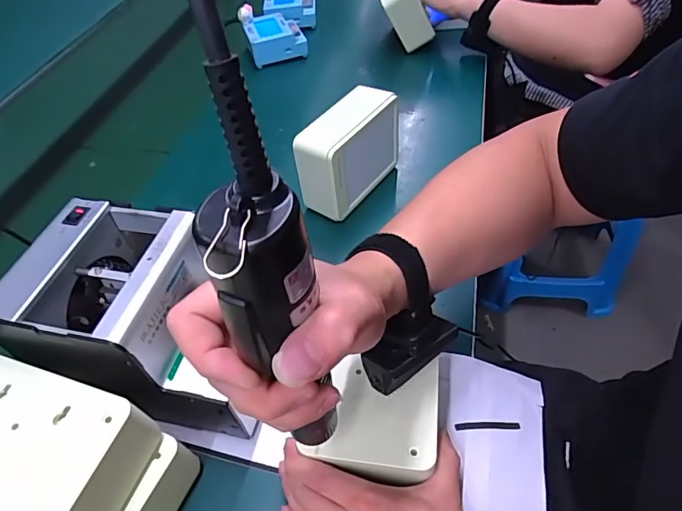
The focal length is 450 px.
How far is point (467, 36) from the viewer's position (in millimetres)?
771

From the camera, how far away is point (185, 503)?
0.356 metres

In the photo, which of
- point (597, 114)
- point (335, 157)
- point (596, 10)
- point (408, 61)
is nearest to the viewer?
point (597, 114)

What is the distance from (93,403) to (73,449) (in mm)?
29

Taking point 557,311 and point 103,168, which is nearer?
point 103,168

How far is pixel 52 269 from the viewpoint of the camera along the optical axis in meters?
0.338

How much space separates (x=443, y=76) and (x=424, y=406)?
616 millimetres

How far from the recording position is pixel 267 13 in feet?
2.795

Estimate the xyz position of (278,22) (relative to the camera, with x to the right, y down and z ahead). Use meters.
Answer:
(-0.112, -0.416, 0.822)

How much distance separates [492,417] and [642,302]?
107.7 centimetres

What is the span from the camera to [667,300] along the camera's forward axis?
119.6 centimetres

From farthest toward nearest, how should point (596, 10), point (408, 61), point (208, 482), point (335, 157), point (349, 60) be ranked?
point (349, 60) > point (408, 61) > point (596, 10) > point (335, 157) > point (208, 482)

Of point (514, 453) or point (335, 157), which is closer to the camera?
point (514, 453)

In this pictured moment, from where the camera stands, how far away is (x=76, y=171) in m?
0.683

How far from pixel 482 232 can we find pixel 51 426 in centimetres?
32.1

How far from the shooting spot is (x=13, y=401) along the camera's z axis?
30.0cm

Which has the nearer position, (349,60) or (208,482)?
(208,482)

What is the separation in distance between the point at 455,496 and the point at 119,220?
0.341 m

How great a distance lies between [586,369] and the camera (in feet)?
3.900

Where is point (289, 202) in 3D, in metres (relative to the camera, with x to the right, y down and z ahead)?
(-0.017, -0.018, 0.152)

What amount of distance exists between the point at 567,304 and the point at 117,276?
48.18 inches

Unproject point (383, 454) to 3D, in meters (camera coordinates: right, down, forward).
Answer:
(0.030, 0.141, 0.315)

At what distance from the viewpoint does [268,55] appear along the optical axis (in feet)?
2.622
